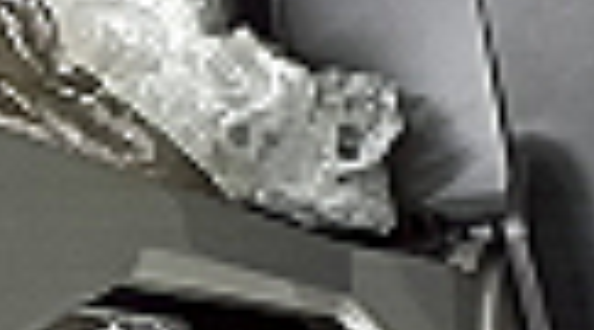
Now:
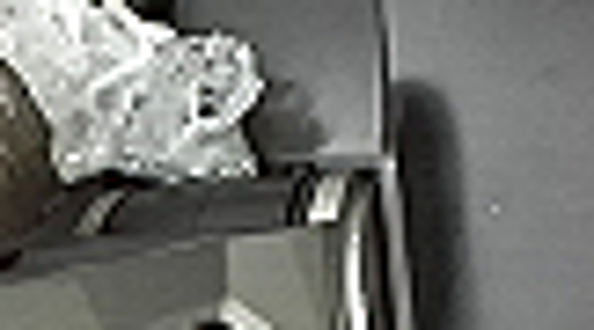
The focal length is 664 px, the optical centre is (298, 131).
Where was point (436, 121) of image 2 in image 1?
[564, 171]
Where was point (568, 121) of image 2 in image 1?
out of view
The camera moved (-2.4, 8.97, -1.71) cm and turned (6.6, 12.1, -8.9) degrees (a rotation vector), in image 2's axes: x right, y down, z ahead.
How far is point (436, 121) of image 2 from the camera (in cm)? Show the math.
Match in image 1: (564, 171)
Lens distortion: small
Corrected for the turn = (564, 171) rotated by (-6.6, -12.1, 8.9) degrees = (401, 273)
Parallax in y = 273 - 121 = 152 px
Pixels from centre = 273 - 131 = 142 px
Depth = (focal length * move down - pixels from centre * move ahead) / parallax = (664 * 8.97 - 142 * (-1.71)) / 152 = (5956.08 - (-242.82)) / 152 = 6198.9 / 152 = 40.8 cm
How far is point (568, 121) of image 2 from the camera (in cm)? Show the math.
Match in image 1: out of view, so can't triangulate
Depth by eye ~ 38.1 cm
